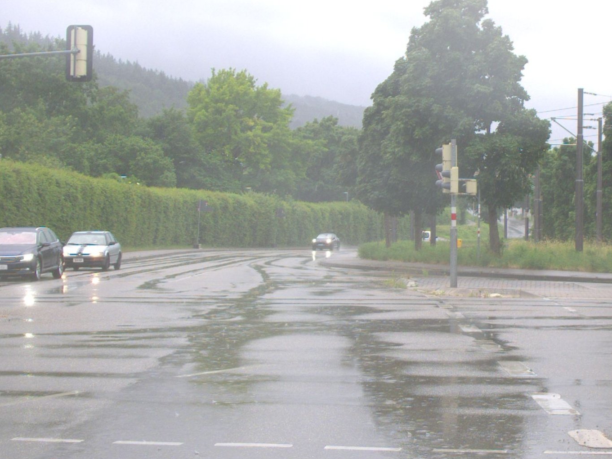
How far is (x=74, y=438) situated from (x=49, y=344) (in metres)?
8.06

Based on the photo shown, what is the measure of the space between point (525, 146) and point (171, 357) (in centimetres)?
3603

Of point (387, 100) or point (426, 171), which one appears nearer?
point (426, 171)

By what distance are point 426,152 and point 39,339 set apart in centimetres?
3461

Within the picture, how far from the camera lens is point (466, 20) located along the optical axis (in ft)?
172

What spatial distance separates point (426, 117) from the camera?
52.9 m

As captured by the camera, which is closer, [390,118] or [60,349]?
[60,349]

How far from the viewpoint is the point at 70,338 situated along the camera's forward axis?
19295mm

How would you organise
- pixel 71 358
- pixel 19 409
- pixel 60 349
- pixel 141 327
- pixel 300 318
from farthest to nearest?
pixel 300 318, pixel 141 327, pixel 60 349, pixel 71 358, pixel 19 409

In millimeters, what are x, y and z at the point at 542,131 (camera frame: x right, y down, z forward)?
(8242, -3384, 53467)

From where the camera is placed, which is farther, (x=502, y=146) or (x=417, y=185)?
(x=417, y=185)

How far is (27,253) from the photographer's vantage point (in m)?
42.0

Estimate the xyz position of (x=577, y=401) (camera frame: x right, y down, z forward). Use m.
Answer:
(2.29, 1.45, 12.98)

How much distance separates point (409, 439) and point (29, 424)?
2802 mm

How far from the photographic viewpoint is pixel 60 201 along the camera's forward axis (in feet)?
228

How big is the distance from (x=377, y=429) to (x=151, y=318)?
12.7 m

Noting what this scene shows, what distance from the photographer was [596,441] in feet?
34.6

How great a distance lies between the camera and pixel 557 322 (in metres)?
22.7

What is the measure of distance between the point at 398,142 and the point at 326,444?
44189mm

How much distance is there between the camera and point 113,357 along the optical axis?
654 inches

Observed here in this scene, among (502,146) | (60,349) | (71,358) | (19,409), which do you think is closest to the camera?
(19,409)

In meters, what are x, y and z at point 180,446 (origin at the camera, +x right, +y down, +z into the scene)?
(-0.83, 1.43, 10.24)

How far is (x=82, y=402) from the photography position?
12696 mm
